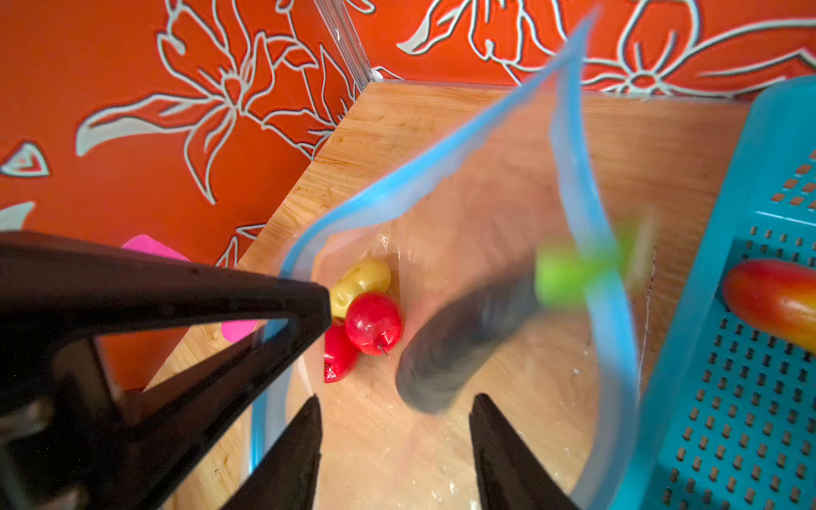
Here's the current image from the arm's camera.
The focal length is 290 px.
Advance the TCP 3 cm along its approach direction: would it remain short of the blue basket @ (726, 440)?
yep

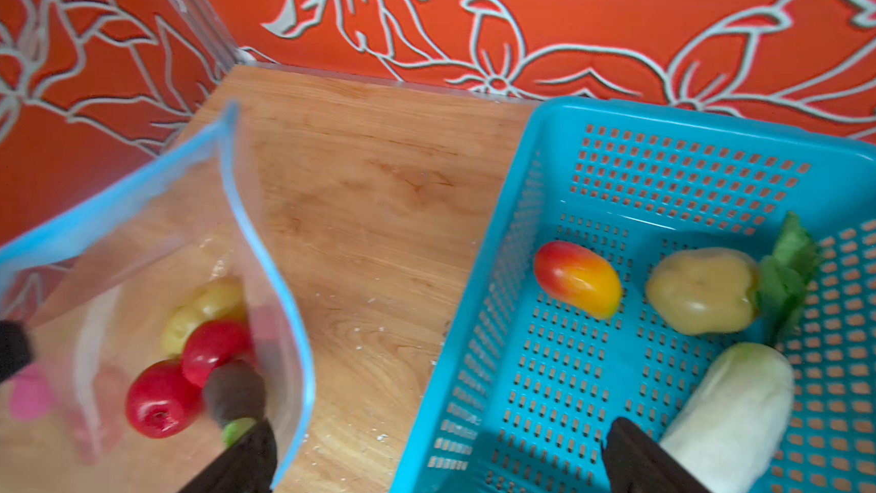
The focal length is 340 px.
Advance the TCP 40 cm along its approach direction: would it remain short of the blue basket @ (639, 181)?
nope

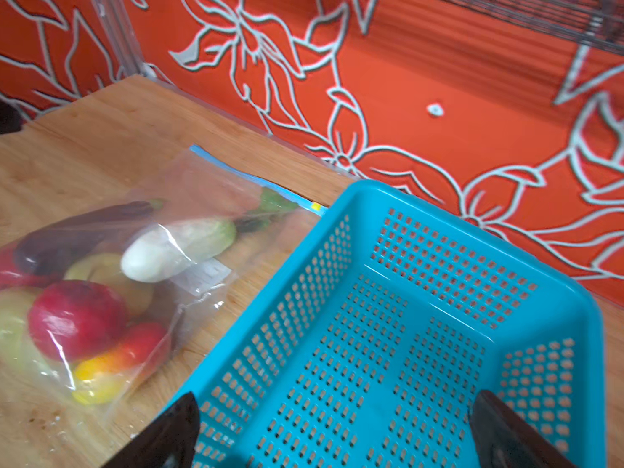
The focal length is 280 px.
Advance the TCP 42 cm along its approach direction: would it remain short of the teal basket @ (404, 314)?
nope

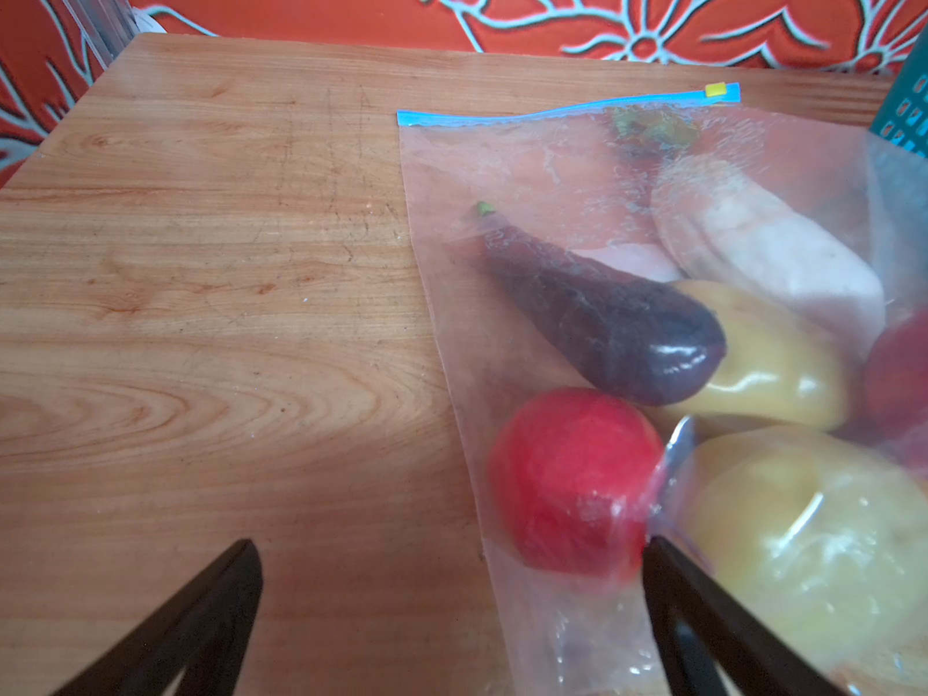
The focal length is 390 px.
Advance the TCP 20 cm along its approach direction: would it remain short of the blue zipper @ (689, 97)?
yep

